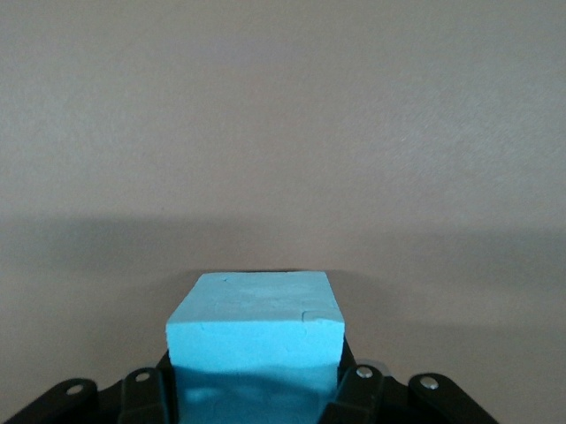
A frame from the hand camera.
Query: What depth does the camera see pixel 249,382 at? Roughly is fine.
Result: Depth: 118 mm.
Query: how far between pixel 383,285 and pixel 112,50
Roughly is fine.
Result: Looks like 200 mm.
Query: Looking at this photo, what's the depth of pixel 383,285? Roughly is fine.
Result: Looks like 192 mm.
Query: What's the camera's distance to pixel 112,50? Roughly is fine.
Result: Somewhere near 188 mm.
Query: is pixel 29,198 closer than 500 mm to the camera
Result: yes
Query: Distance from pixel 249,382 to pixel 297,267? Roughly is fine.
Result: Approximately 82 mm.
